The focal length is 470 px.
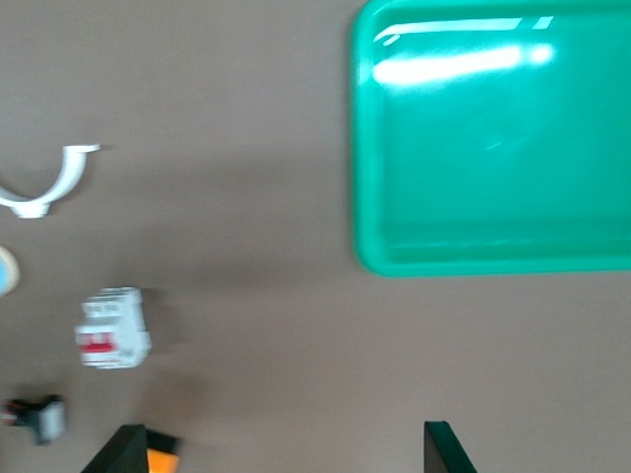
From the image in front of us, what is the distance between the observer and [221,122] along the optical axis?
0.47 meters

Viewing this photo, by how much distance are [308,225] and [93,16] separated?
284 mm

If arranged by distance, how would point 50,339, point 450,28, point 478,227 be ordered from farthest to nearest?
point 50,339
point 478,227
point 450,28

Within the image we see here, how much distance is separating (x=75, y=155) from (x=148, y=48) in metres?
0.13

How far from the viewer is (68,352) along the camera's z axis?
539mm

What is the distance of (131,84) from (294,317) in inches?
11.43

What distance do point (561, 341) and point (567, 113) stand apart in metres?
0.25

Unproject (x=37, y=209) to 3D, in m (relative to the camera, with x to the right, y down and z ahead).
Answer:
(-0.286, -0.027, 0.482)

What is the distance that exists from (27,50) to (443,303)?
19.27 inches

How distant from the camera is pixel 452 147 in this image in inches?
18.52

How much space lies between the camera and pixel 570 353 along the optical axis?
1.719ft

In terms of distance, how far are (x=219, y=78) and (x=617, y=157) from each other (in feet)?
1.31

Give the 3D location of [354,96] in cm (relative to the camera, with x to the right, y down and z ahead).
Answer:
(3.7, -13.4, 46.0)

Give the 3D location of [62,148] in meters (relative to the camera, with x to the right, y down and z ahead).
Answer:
(-0.257, -0.089, 0.480)

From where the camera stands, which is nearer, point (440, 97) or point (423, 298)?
point (440, 97)

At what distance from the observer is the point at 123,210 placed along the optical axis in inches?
19.48

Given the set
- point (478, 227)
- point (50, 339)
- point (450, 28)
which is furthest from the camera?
point (50, 339)

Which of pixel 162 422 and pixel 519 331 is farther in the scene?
pixel 162 422

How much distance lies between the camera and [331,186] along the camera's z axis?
1.585ft

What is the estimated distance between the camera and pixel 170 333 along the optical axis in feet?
1.74

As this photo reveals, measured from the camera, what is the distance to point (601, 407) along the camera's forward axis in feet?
1.77

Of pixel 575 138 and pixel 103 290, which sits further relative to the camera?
pixel 103 290

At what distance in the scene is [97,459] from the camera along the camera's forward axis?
12.3cm
